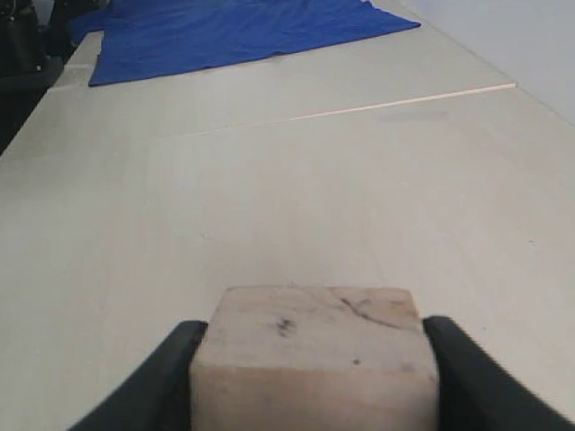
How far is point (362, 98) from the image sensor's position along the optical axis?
84.6cm

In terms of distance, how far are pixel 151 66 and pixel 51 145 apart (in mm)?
326

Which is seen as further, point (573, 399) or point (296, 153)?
point (296, 153)

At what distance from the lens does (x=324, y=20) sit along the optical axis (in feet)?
4.025

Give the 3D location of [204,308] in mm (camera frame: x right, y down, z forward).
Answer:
(-66, 74, 494)

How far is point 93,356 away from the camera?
464mm

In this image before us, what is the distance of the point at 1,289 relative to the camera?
550 millimetres

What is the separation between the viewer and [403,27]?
1.118 m

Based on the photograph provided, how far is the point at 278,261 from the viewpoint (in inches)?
21.16

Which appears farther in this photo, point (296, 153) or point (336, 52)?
point (336, 52)

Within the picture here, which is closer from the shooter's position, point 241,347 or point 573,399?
point 241,347

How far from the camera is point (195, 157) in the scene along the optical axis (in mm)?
742

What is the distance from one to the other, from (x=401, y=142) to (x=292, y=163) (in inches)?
5.18

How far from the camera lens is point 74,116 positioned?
0.910 m

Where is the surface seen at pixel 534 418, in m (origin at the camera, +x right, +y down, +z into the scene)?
(0.030, 0.024, 0.074)

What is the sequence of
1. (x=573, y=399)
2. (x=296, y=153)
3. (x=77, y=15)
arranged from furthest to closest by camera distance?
(x=77, y=15)
(x=296, y=153)
(x=573, y=399)

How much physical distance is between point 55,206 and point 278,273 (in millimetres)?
293

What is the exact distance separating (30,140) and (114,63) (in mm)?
328

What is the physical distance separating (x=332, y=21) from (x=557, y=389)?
3.209 feet

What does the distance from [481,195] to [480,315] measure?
6.88 inches

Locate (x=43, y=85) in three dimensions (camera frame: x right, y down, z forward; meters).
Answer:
(-0.420, -0.225, 1.068)

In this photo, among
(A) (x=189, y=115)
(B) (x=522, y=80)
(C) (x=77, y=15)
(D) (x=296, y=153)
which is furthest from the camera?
(C) (x=77, y=15)

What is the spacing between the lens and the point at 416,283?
0.489 meters
